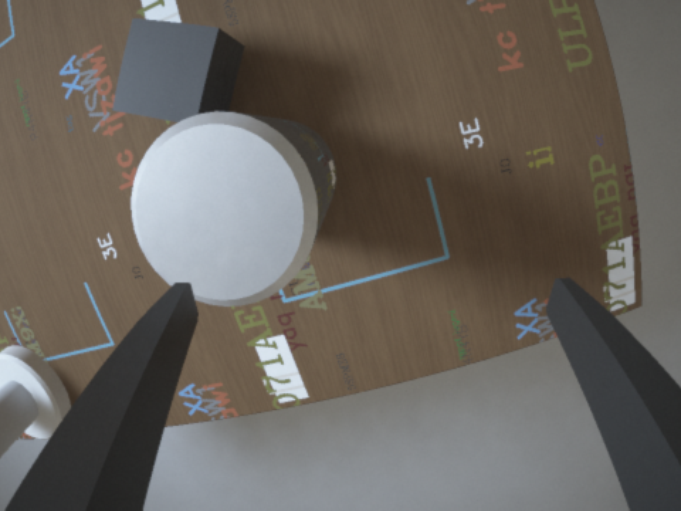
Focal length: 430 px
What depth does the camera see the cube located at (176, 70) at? 187 mm
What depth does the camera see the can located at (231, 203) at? 132 mm
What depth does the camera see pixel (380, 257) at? 261 mm
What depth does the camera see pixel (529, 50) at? 221 mm
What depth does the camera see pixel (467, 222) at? 253 mm
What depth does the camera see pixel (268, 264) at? 137 mm
